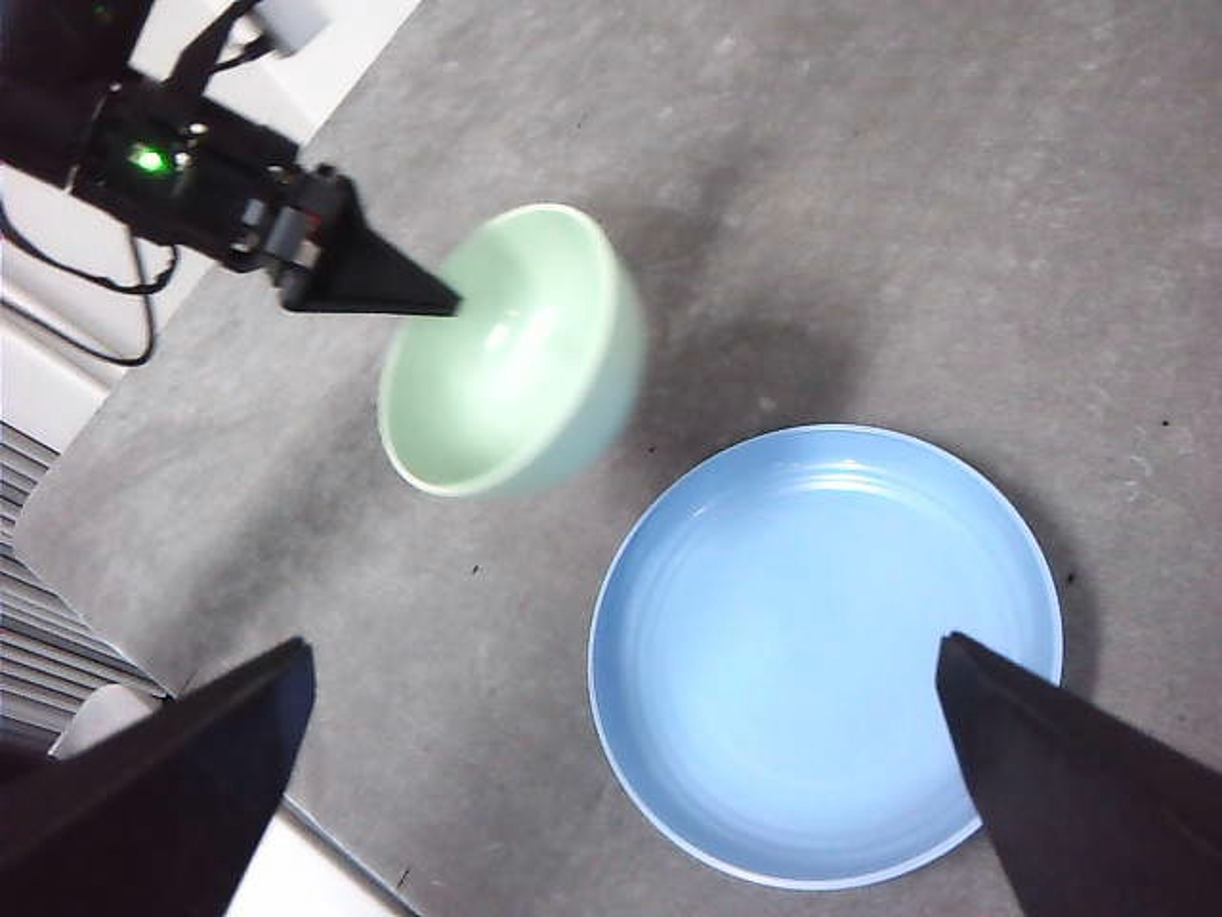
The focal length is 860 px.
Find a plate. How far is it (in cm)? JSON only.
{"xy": [825, 652], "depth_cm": 37.3}
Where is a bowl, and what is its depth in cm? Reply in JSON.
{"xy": [506, 352], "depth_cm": 43.2}
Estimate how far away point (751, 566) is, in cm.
40.6
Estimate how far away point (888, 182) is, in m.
0.498
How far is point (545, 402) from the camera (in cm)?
42.2
